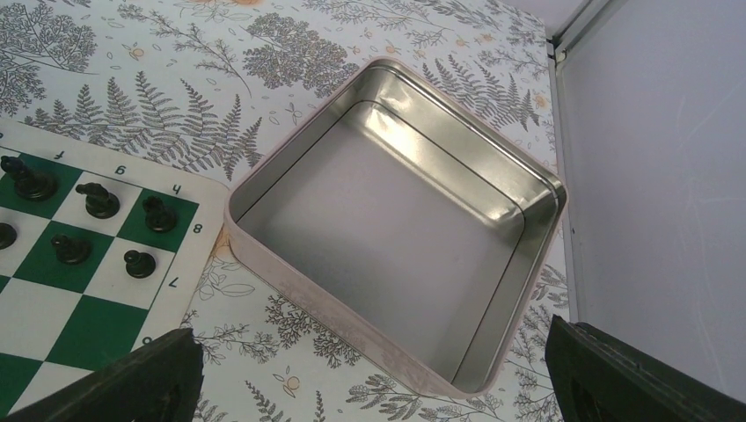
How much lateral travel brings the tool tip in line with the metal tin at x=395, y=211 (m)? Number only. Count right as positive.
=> 0.009
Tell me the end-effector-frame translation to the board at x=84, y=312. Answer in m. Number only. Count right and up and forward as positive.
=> [-0.170, -0.070, 0.092]
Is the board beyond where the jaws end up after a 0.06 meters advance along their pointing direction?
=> Yep.
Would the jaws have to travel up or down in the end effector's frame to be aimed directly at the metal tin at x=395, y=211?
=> down
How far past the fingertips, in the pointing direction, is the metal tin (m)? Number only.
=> 0.201
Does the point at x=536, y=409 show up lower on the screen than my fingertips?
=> Yep.
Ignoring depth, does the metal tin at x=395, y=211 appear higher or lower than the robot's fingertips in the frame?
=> Higher.
